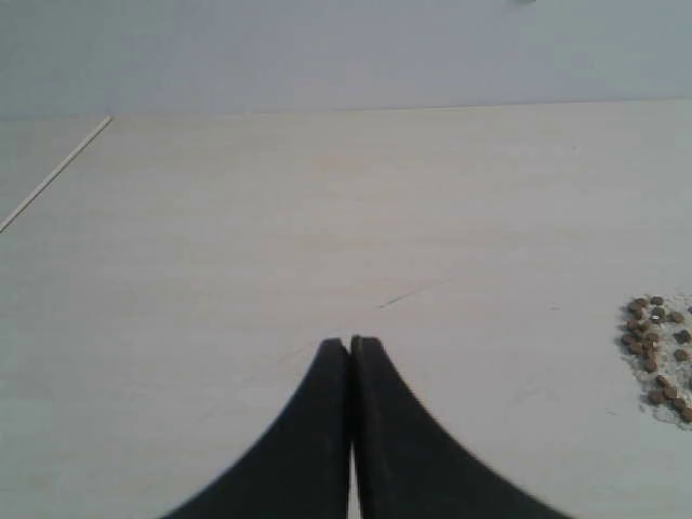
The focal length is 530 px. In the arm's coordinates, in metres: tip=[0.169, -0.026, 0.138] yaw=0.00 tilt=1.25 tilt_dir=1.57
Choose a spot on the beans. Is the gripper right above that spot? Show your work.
Beans: pixel (651, 364)
Where the gripper would land: below the picture
Offset right in the picture ≈ 0.180 m
Offset up in the picture ≈ 0.129 m
Picture right, in the arm's axes = (cos(yaw), sin(yaw)) = (cos(0.00), sin(0.00)) = (1.000, 0.000)
Picture up, in the arm's axes = (-sin(yaw), cos(yaw)) = (0.000, 1.000)
Move = offset right × picture right + offset up × picture up = 0.180 × (1.000, 0.000) + 0.129 × (0.000, 1.000) = (0.180, 0.129) m
Target = tip + move = (0.169, -0.026) + (0.180, 0.129) = (0.349, 0.103) m
Distance to move = √(0.180² + 0.129²) = 0.221 m
Lined up (within 0.02 m)? 0.221 ≥ 0.02, so no
